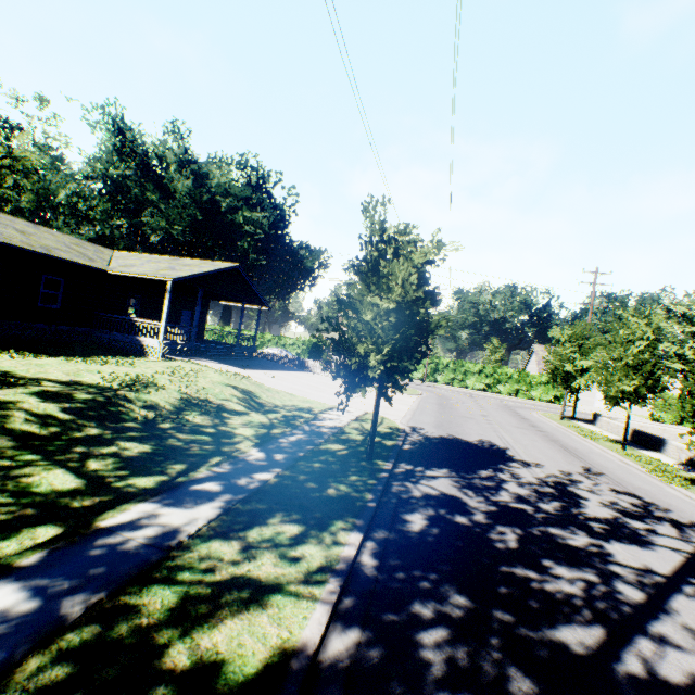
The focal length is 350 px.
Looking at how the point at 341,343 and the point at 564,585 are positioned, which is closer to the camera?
the point at 564,585

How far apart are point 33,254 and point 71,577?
19361 mm

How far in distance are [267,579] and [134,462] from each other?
14.2 ft

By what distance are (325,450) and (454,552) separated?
4.49m

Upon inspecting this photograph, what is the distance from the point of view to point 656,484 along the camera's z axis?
38.1ft

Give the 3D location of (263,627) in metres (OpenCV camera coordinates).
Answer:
(-0.82, 2.73, 3.40)

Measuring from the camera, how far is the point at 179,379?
12.6 m

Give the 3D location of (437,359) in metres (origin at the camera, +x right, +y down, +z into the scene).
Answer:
(11.42, 1.59, 44.31)

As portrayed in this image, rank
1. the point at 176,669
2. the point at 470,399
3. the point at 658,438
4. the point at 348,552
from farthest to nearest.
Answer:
the point at 470,399, the point at 658,438, the point at 348,552, the point at 176,669

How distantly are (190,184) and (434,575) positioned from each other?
6942cm

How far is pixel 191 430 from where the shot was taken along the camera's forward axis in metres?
9.34

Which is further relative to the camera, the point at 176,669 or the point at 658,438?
the point at 658,438

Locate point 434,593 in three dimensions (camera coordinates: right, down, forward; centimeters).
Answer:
(112, 315, 445)

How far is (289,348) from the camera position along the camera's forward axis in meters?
48.2

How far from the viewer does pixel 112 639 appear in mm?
3029

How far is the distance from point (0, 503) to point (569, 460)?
1563 centimetres

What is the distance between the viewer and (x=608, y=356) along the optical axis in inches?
668

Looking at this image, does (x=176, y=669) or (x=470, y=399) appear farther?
(x=470, y=399)

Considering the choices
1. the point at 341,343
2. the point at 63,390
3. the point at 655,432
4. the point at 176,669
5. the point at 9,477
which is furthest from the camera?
the point at 655,432

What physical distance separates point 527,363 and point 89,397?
200 feet

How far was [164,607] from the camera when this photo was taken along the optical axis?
3445 millimetres

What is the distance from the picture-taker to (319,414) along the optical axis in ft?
45.4

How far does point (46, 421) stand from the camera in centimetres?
745
